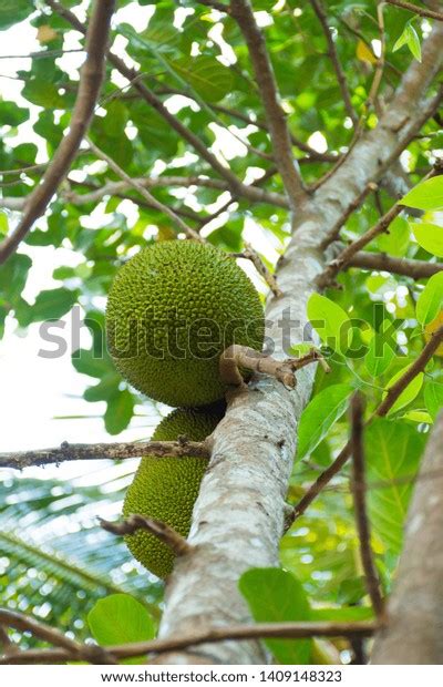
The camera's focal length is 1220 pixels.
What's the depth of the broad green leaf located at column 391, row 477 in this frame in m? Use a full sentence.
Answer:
The estimated depth of the broad green leaf located at column 391, row 477 from the camera is 1.8 m.
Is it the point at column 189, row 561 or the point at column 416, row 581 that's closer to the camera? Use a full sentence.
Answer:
In the depth comparison of the point at column 189, row 561 and the point at column 416, row 581, the closer one is the point at column 416, row 581.
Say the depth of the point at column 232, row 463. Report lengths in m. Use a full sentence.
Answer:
The camera sees the point at column 232, row 463 at a depth of 2.1 m.
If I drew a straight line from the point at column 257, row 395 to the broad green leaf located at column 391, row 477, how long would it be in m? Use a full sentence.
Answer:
The distance separating the point at column 257, row 395 and the broad green leaf located at column 391, row 477 is roughly 0.8 m.
